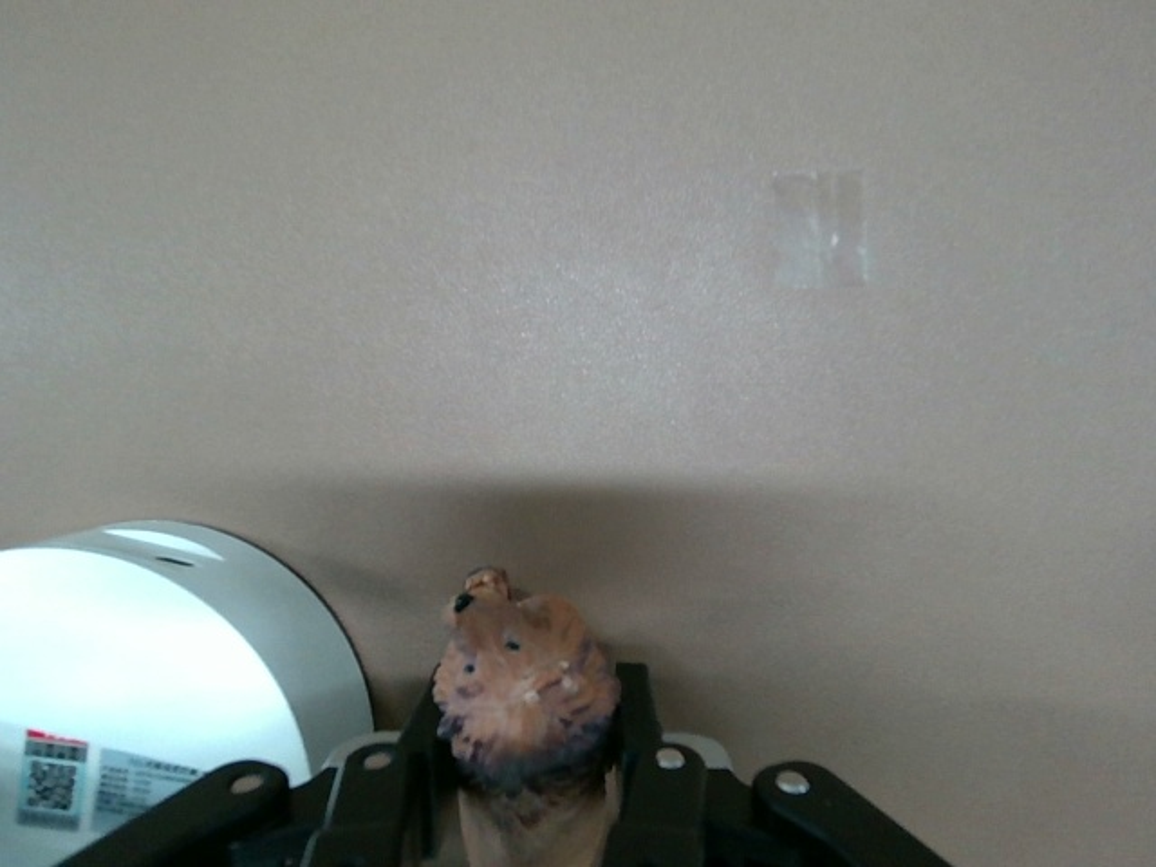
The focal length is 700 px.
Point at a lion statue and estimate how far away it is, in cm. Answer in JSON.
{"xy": [526, 678], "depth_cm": 11.9}
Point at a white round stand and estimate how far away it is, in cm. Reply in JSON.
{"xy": [147, 687], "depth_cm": 15.2}
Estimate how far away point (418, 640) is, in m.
0.18
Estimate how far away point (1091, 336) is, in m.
0.17
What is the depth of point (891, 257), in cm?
17.4
